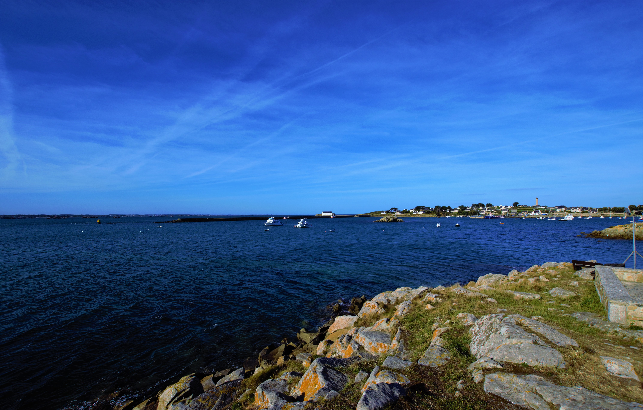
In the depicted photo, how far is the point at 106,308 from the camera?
61.4ft

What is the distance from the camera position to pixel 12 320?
16.6 metres

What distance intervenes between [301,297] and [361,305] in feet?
16.1

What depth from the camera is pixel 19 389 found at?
10.8 m

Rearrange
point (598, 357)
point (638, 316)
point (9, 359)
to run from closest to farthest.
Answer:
point (598, 357)
point (638, 316)
point (9, 359)

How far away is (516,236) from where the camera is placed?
227 feet

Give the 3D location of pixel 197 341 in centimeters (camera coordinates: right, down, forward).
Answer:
(-637, 707, 1443)

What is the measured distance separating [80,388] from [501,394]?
47.6 feet

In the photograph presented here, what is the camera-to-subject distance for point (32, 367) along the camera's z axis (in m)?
12.1

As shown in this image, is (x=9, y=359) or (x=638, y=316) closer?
(x=638, y=316)

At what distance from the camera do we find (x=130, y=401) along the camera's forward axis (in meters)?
10.2

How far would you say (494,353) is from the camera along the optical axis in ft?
22.0

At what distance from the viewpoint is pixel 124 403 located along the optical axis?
10.2m

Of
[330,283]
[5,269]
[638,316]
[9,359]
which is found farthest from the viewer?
[5,269]

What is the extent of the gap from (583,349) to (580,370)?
1.08 metres

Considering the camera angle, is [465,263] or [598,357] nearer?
[598,357]

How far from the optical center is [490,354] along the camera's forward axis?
6777mm

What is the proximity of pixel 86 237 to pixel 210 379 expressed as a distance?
77.2m

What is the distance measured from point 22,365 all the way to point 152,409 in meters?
7.82

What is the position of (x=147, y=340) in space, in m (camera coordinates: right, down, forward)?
(-9.09, 7.05, 14.61)

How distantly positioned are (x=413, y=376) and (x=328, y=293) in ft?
54.2

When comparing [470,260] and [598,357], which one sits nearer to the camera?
[598,357]

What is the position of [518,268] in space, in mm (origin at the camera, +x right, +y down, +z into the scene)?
(21050, 6802, 29938)
